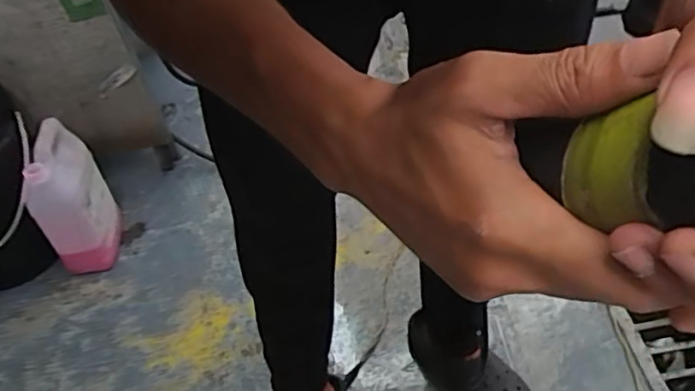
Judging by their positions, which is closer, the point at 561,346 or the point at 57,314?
the point at 561,346

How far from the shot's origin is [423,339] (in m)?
1.06

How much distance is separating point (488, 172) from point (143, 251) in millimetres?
1167

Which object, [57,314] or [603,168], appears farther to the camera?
[57,314]

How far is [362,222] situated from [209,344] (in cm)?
40.0

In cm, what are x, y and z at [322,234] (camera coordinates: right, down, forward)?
(-3.2, 4.9, 79.3)

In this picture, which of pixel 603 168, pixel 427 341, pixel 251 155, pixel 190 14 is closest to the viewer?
pixel 603 168

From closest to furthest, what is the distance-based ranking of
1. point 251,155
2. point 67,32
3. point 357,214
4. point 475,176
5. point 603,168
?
point 603,168 → point 475,176 → point 251,155 → point 67,32 → point 357,214

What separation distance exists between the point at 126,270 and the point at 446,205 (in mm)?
1129

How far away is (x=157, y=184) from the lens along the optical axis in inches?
54.53

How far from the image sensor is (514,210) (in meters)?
0.22

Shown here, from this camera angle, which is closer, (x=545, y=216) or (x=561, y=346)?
(x=545, y=216)

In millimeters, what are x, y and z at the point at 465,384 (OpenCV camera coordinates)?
(184, 295, 970)

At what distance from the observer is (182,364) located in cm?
109.9

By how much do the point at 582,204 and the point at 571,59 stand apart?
0.157 ft

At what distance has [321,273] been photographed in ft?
2.62

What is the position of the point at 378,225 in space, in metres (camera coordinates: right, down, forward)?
(0.065, 0.064, 1.327)

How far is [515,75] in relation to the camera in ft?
0.72

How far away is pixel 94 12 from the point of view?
3.744 feet

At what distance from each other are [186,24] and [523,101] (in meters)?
0.21

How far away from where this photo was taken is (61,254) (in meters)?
1.17

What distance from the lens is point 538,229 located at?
214 millimetres

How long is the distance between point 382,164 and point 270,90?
0.08 meters
